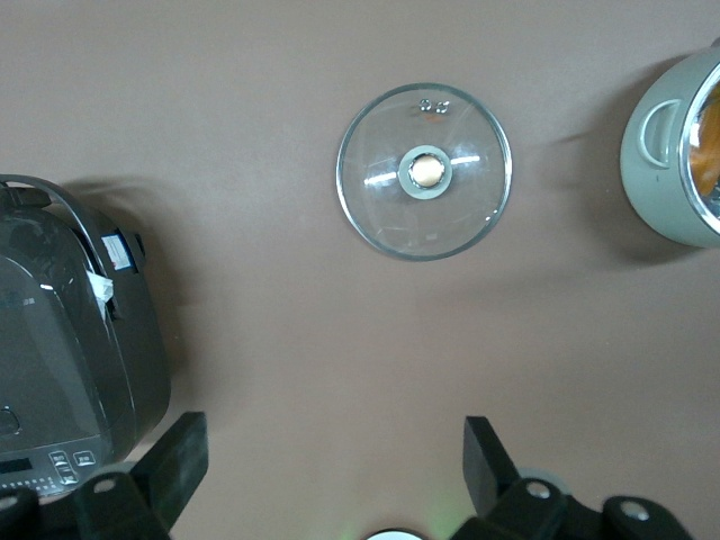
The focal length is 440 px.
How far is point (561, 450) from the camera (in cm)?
66.8
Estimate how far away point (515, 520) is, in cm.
9.3
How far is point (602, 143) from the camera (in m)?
0.589
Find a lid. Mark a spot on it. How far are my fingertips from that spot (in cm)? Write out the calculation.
Where the fingertips would meet: pixel (336, 439), depth ≈ 16.4 cm
Lid: pixel (383, 215), depth ≈ 61.7 cm
Ahead = object depth - fingertip depth = 61.7 - 16.4 = 45.3 cm
Right of the fingertips ≈ 3.8 cm
Down from the fingertips ≈ -14.6 cm
Total distance = √(ahead² + right² + down²) = √(45.3² + 3.8² + (-14.6)²) = 47.7 cm
